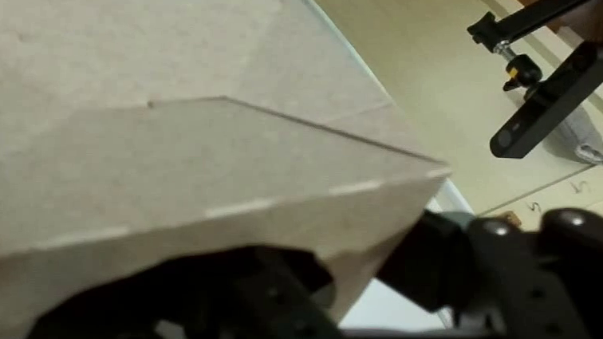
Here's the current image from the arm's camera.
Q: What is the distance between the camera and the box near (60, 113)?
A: Roughly 0.11 m.
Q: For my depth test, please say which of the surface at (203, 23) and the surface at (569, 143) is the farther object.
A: The surface at (569, 143).
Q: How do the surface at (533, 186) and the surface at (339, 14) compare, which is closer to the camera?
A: The surface at (533, 186).
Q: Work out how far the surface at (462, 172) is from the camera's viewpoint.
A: Roughly 1.72 m.
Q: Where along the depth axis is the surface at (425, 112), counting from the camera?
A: Roughly 1.83 m.
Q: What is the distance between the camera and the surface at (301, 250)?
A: Roughly 0.13 m.
